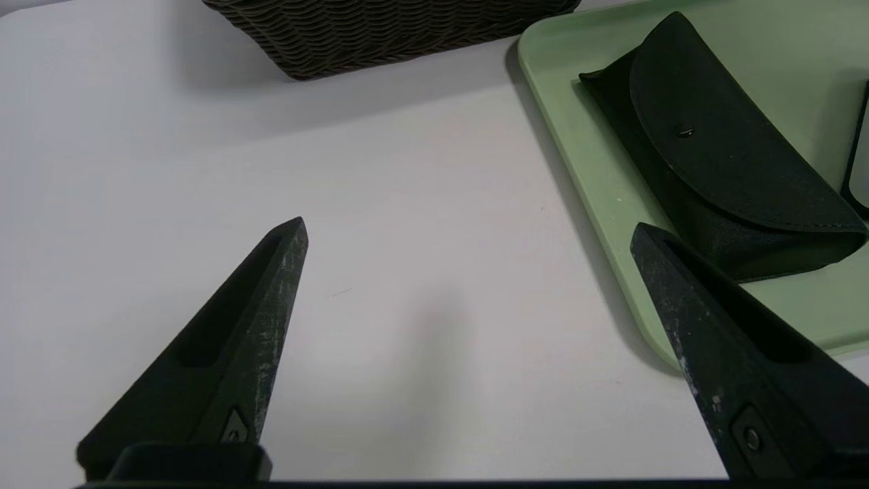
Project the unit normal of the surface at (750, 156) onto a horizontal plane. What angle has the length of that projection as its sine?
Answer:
11°.
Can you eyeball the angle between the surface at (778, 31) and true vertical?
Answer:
89°.
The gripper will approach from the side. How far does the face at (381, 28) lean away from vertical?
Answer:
19°.
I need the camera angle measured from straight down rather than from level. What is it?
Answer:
28°.
